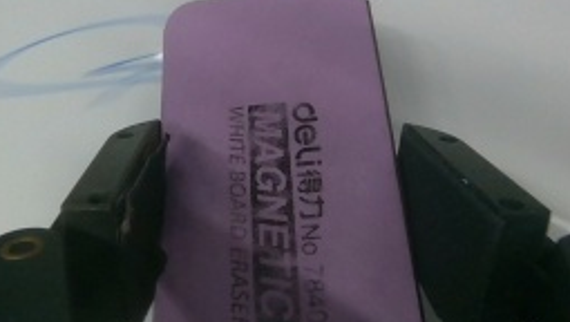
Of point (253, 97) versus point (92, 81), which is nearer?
point (253, 97)

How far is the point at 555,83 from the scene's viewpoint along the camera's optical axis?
13.2 cm

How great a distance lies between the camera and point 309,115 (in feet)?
0.299

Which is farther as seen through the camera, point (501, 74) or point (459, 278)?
point (501, 74)

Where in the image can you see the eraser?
(285, 193)

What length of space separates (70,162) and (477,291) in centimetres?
11.4

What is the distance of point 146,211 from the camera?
0.258ft

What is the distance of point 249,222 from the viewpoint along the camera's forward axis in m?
0.086

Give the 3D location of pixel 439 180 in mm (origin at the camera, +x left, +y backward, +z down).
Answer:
(-24, -81, 3)

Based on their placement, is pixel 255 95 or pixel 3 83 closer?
pixel 255 95

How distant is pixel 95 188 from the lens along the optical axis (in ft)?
0.233

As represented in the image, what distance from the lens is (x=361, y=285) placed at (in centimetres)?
8.2

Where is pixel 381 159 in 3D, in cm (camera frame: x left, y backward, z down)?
(-1.7, -8.7, 0.0)

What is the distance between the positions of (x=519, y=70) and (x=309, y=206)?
0.082 meters

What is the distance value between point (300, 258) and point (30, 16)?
0.457ft

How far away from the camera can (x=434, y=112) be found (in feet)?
0.436

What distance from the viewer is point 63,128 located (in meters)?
0.144

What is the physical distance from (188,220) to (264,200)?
0.014 m
